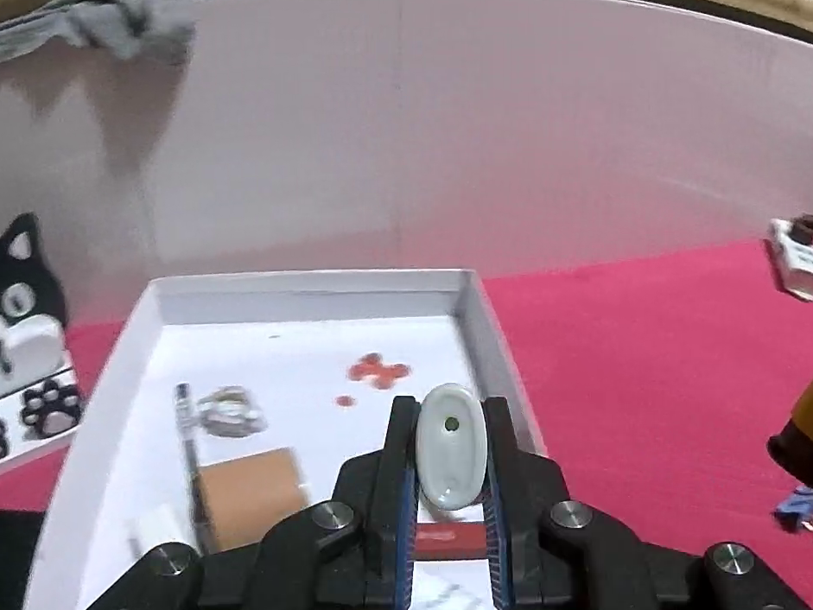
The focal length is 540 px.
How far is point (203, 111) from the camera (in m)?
0.326
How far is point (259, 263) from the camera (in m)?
0.399
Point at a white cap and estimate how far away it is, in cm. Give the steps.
Location: (449, 457)
Edges: (416, 449), (487, 449)
Span in pixels = 487 - 416 = 71 px
Real span: about 1.3 cm
Distance = focal length * real span / span in pixels = 540 * 1.3 / 71 = 9.9 cm
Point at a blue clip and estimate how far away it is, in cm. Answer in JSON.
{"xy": [797, 504], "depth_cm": 25.5}
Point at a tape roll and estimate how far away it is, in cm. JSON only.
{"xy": [249, 496], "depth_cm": 21.7}
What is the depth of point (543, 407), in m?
0.342
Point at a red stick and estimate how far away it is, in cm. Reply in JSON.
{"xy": [452, 536], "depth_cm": 24.5}
